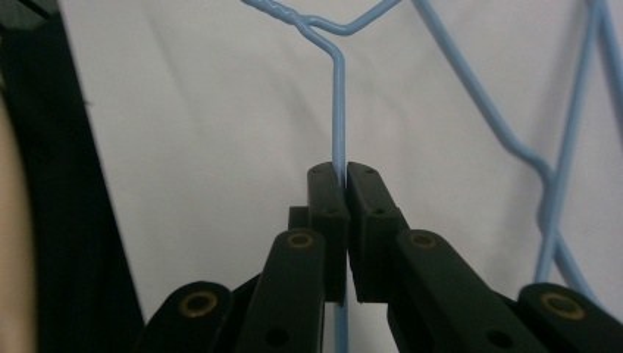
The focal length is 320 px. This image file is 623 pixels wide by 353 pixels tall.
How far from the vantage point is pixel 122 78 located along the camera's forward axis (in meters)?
0.184

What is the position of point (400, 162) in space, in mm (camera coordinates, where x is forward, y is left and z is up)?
(149, -42, 6)

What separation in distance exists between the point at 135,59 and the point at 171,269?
125 millimetres

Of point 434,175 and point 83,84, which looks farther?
point 83,84

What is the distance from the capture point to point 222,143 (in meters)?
0.164

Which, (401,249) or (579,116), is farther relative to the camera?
(579,116)

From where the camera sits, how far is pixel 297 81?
0.169 meters

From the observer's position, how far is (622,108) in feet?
0.467

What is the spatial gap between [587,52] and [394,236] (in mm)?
156

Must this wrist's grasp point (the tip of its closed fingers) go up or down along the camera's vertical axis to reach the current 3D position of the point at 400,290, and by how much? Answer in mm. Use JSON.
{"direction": "down", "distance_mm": 18}

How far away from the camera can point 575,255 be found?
0.128 metres

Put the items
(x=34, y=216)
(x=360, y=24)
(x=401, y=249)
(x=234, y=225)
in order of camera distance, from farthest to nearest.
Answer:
(x=34, y=216), (x=360, y=24), (x=234, y=225), (x=401, y=249)

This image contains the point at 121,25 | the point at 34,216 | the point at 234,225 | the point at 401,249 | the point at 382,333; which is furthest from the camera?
the point at 34,216

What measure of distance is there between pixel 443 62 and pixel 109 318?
255 millimetres

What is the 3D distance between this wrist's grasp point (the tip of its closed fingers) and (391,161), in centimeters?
4.9

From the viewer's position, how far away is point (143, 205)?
0.160 meters

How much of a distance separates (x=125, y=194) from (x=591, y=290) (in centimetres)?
21.2

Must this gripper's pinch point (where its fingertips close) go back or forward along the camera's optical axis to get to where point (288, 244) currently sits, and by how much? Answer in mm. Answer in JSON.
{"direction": "back", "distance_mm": 44}

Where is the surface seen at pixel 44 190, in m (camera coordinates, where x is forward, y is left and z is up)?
(0.223, 0.188, -0.010)

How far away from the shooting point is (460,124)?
151 mm

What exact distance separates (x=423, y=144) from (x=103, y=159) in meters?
0.166

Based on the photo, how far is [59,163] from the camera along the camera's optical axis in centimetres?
23.0

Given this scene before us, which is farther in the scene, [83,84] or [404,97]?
[83,84]

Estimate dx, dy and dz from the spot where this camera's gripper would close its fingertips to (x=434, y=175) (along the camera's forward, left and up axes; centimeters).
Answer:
(3.3, -4.7, 0.7)

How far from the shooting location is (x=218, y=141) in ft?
0.541

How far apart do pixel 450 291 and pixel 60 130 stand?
0.943ft

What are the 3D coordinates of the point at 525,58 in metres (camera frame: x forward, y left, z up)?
(0.155, -0.105, 0.058)
